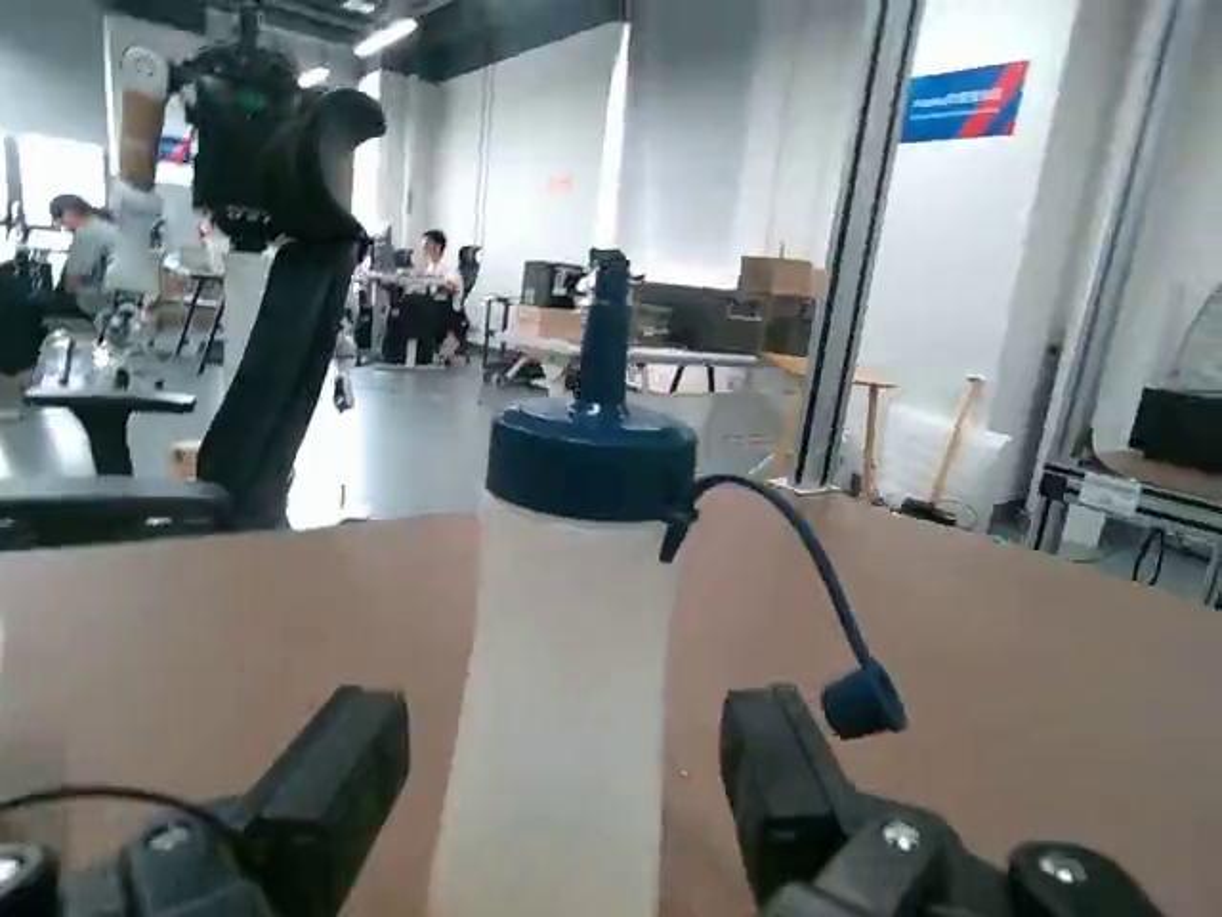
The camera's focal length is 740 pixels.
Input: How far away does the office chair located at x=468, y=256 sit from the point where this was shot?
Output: Roughly 601.8 centimeters.
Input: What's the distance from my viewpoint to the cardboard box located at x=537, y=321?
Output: It's about 243.7 centimeters away.
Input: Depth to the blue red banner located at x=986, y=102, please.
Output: Around 320.0 centimeters.
